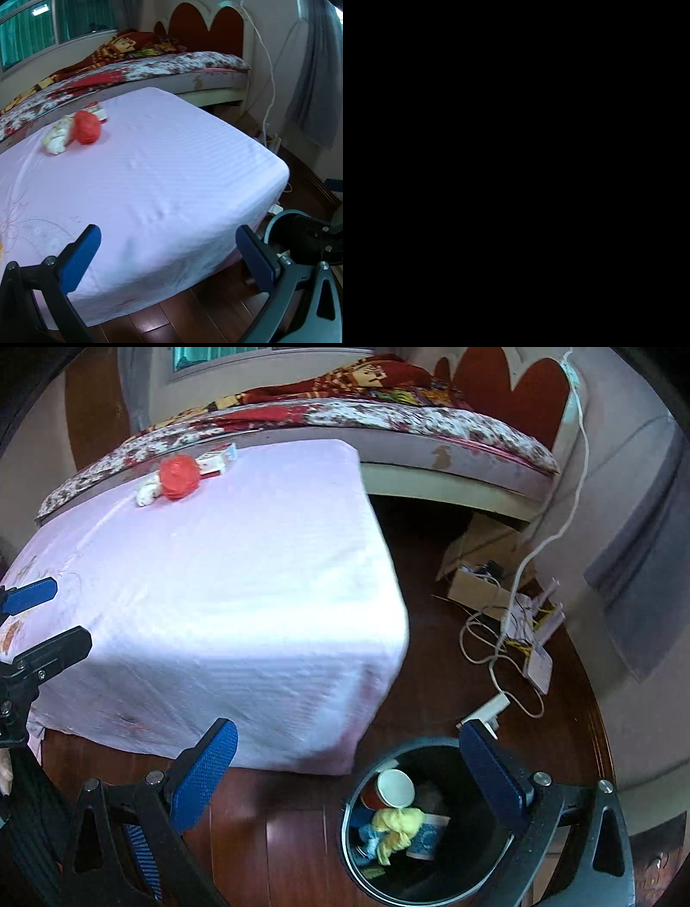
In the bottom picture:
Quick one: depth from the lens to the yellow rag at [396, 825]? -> About 34.3 centimeters
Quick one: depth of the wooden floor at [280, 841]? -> About 41.0 centimeters
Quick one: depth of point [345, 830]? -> About 24.6 centimeters
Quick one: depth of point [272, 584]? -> About 17.9 centimeters
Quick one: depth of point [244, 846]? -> About 39.5 centimeters
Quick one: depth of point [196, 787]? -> About 7.0 centimeters
